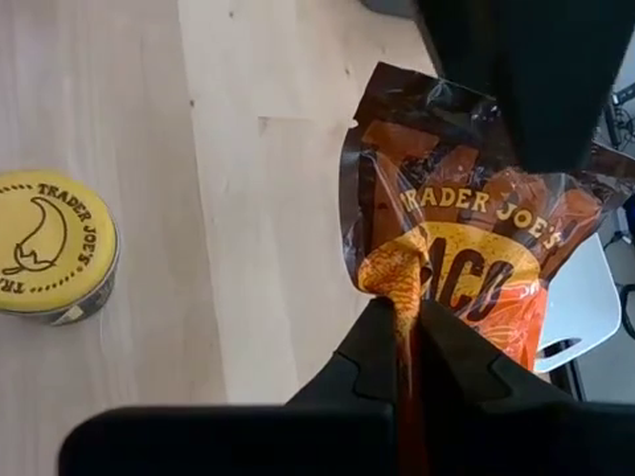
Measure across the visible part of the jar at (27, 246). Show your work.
Actual size ≈ 4.8 cm
Opposite edges: (11, 312), (46, 171)
Apparent size = √((46 − 11)² + (312 − 171)²) = 145 px
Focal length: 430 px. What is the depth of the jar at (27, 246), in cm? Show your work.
Distance from the camera = focal length × actual size ÷ apparent size = 430 × 4.8 ÷ 145 = 14.2 cm
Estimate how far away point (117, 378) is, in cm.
23.3
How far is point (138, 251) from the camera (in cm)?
25.2
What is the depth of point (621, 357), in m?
1.871
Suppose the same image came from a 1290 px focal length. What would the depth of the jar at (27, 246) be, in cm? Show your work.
Distance from the camera = focal length × actual size ÷ apparent size = 1290 × 4.8 ÷ 145 = 42.7 cm
